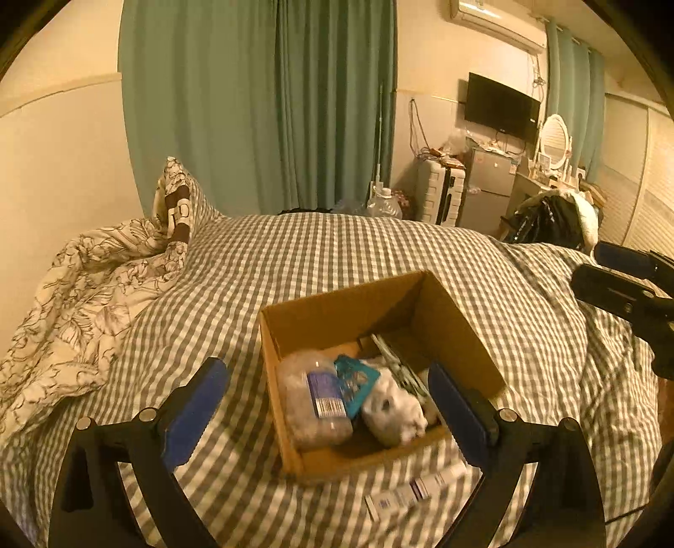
Q: Is the grey checked bedspread located at [320, 253] farther from the camera than the purple label located at [316, 401]? Yes or no?
A: Yes.
Q: Which one is more in the foreground, the point at [493, 421] or the open cardboard box located at [350, 302]?
A: point at [493, 421]
Q: depth check: the point at [392, 216] beyond the teal packet located at [356, 377]? Yes or no?
A: Yes.
Q: For this photo, is the white tube located at [417, 489] or the point at [381, 127] closer to the camera?
A: white tube located at [417, 489]
Q: dist the teal packet located at [356, 377] to the white tube located at [417, 489], in inches? Leave out the unit.
A: 5.9
Q: the point at [262, 83] vs the point at [311, 475], which is further away
A: point at [262, 83]
Q: Depth of the point at [430, 89] from the viewer, in inches? Leave out the unit.
A: 57.6
Q: What's the depth to the point at [123, 374], in inches? Leave out the unit.
A: 11.5
